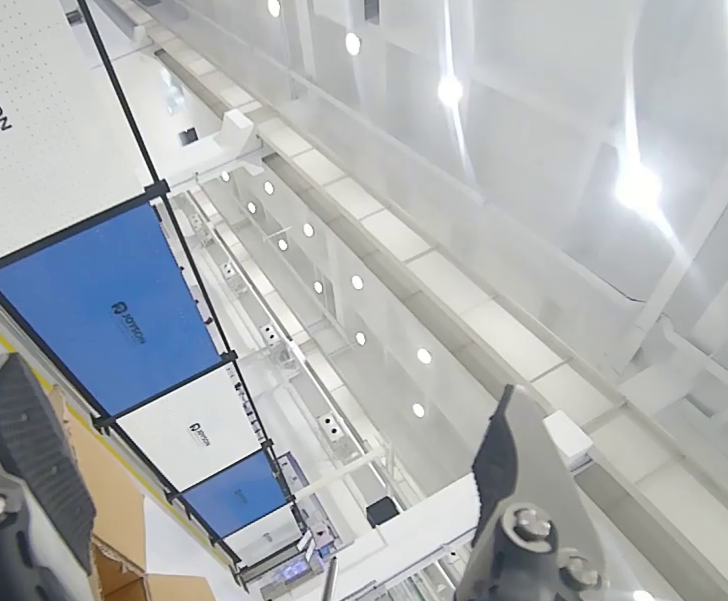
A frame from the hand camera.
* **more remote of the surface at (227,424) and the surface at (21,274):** surface at (227,424)
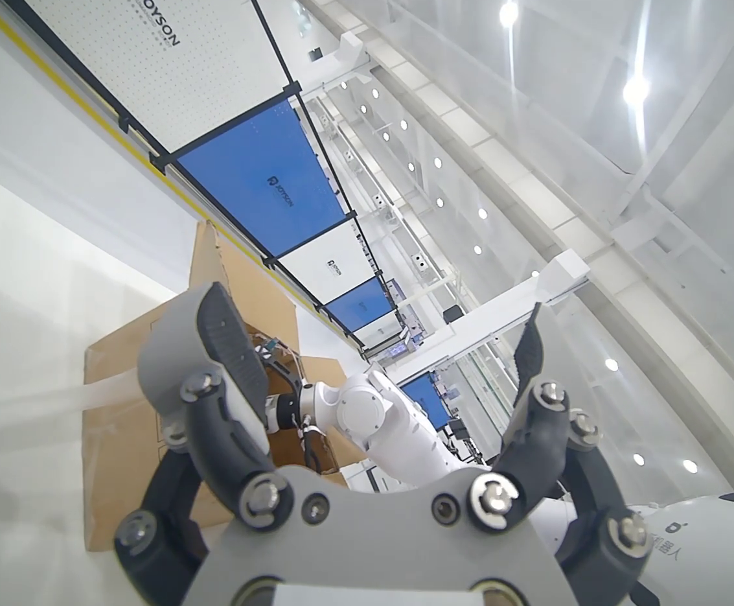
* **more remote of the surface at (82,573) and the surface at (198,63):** surface at (198,63)
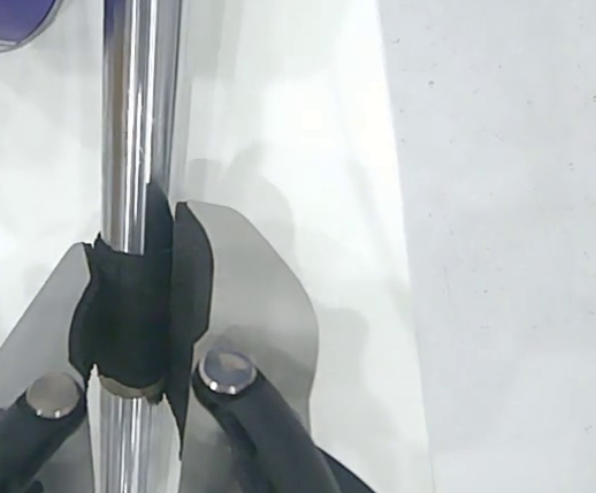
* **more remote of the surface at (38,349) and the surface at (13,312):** surface at (13,312)
